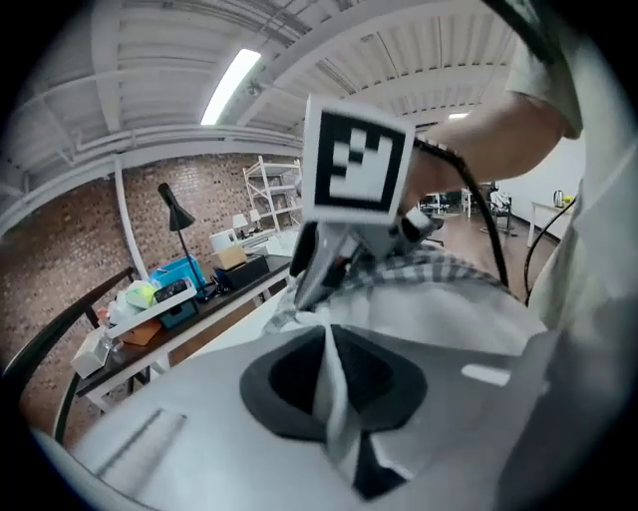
From where the picture was taken, the spot at column 388, row 121 is about 6 cm away.
The estimated depth of the spot at column 200, row 237 from the camera is 206 cm.
The real-world distance between the spot at column 277, row 249 and the spot at column 354, row 152 is approximately 102 cm.
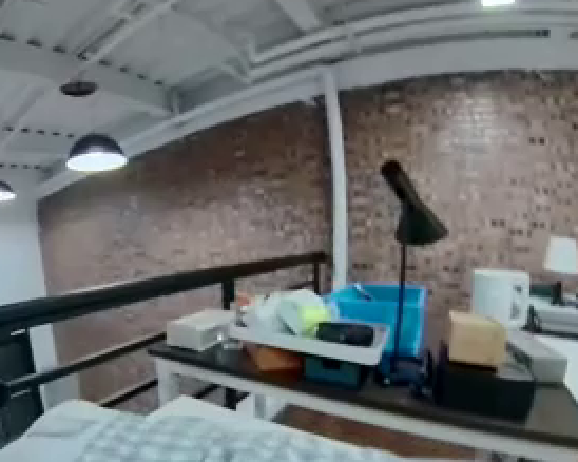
From where the picture was taken, the spot at column 357, row 205 is about 295 cm away.
The estimated depth of the spot at column 245, row 144 from the camera is 340 cm.
The real-world distance between the spot at column 357, row 205 and the spot at column 133, row 328 is approximately 334 cm.
